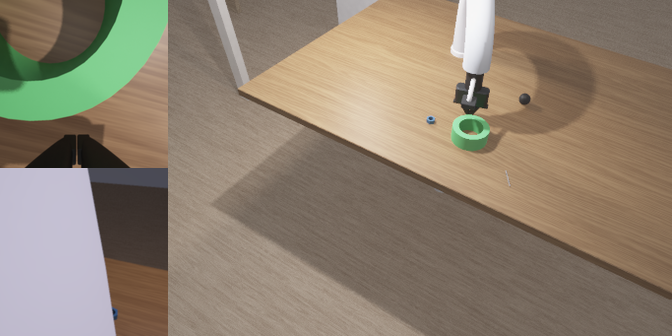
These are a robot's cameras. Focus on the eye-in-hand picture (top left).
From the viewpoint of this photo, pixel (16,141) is 129 mm away.
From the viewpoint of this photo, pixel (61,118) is 123 mm away.
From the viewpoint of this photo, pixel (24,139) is 129 mm away.
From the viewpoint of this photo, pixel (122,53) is 61 mm away.
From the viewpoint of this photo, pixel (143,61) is 62 mm away.
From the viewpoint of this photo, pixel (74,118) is 123 mm away.
